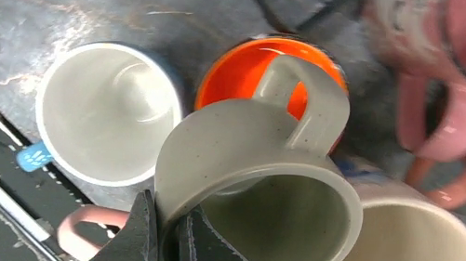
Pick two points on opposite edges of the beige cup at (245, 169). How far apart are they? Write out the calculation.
Actual size ≈ 5.5 cm
Edges: (155, 176), (333, 163)
Size in pixels = √((333 - 155)² + (176 - 163)²) = 178 px
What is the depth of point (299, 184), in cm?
15.6
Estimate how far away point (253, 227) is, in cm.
16.5
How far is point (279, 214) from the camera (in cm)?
16.3
